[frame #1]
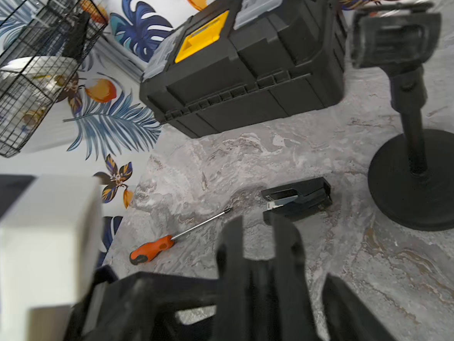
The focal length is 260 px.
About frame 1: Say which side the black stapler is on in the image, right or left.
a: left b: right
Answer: b
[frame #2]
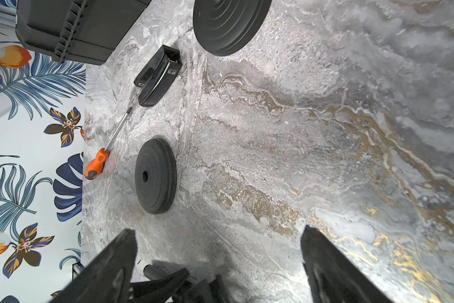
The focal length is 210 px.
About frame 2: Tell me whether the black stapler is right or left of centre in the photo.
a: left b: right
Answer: a
